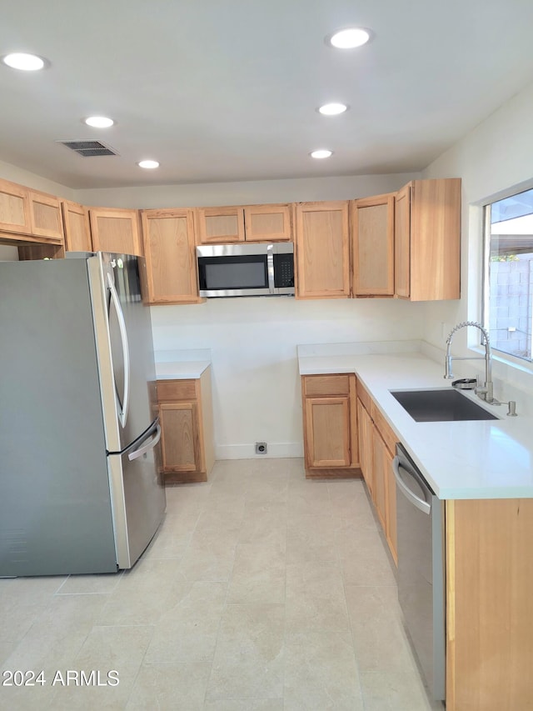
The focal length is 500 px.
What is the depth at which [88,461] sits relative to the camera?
267 centimetres

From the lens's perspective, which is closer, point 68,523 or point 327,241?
point 68,523

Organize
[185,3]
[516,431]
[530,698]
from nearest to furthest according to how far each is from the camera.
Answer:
[185,3] → [530,698] → [516,431]

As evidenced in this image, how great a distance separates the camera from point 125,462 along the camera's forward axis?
8.89 ft

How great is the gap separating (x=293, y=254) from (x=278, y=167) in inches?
25.1

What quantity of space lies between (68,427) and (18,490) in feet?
1.51

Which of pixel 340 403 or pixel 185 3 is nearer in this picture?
pixel 185 3

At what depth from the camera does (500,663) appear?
1.64 meters

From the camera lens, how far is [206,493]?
12.3ft

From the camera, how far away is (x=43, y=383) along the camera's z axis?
2.61 m

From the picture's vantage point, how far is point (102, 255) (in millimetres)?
2514

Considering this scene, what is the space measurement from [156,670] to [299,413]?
259cm

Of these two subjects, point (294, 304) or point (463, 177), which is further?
point (294, 304)

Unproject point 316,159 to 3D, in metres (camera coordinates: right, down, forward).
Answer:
(0.34, -1.32, 3.38)

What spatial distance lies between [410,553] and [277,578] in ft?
3.09

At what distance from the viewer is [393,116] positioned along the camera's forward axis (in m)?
2.50

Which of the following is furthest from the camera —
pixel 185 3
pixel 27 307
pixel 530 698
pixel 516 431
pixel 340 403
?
pixel 340 403

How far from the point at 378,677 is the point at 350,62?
2331mm

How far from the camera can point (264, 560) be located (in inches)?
111

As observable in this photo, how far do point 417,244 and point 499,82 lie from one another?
3.72 feet

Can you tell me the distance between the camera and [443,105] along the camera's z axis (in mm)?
2361

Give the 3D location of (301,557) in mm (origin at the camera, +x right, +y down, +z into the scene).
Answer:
(196, 1144, 2838)

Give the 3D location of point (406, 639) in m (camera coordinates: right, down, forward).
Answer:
(0.60, 1.22, 2.14)
